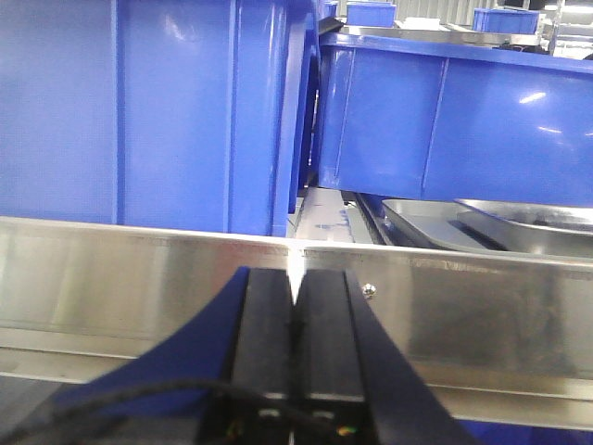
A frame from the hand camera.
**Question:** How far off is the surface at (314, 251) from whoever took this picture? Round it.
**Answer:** 0.26 m.

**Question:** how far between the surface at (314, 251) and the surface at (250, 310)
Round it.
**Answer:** 0.17 m.

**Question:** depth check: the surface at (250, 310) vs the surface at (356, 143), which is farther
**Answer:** The surface at (356, 143).

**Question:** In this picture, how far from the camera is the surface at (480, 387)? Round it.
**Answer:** 0.26 m.

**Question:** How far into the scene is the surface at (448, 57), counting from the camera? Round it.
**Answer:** 0.55 m.

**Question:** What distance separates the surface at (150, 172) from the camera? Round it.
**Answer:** 0.29 m.

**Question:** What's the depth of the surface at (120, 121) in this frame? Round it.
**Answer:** 0.29 m.

